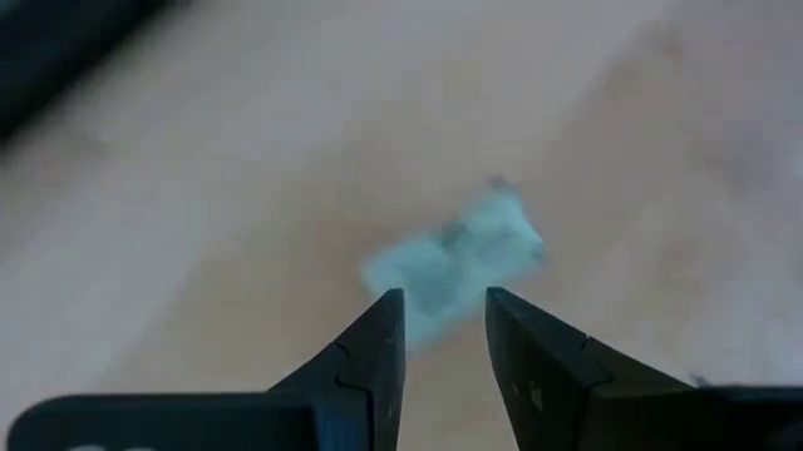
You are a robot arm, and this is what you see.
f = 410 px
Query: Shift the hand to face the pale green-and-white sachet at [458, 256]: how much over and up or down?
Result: 0.3 inches right; 0.0 inches up
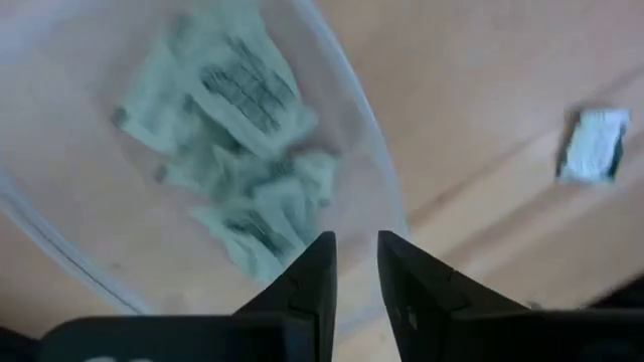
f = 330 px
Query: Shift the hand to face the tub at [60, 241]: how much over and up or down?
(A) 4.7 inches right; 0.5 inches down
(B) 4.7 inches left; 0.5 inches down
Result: B
